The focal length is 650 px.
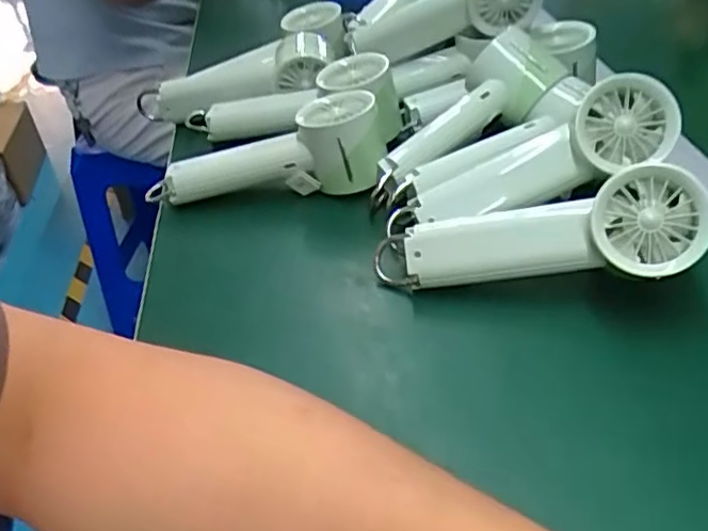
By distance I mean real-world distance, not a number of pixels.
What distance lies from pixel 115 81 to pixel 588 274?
3.025 feet

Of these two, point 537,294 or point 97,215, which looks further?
point 97,215

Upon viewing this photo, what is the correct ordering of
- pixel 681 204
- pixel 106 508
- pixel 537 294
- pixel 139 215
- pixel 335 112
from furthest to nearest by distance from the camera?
1. pixel 139 215
2. pixel 335 112
3. pixel 537 294
4. pixel 681 204
5. pixel 106 508

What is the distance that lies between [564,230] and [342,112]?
199mm

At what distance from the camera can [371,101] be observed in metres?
0.49

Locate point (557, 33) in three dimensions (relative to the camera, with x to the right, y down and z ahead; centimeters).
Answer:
(16.9, -19.3, 54.2)

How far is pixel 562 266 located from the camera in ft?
1.27

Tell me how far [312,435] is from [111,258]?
1.16 meters

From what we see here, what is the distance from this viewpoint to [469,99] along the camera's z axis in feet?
1.65

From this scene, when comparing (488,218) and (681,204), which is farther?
(488,218)

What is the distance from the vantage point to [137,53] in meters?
1.04

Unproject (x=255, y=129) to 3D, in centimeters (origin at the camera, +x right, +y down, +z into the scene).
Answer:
(-8.6, -11.9, 57.0)

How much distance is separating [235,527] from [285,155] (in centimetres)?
32.9

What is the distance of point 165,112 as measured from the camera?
2.043 ft

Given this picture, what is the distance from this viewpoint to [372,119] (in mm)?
502

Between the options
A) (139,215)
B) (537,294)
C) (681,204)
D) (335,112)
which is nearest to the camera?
(681,204)

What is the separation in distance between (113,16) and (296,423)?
97.6 cm

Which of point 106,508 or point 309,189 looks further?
point 309,189

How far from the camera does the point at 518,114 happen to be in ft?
1.61

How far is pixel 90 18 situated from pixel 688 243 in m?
0.99

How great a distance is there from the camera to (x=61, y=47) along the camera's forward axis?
107.1 centimetres

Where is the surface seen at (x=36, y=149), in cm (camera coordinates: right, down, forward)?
(-111.0, -40.5, 229.6)

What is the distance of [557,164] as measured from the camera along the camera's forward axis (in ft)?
1.39
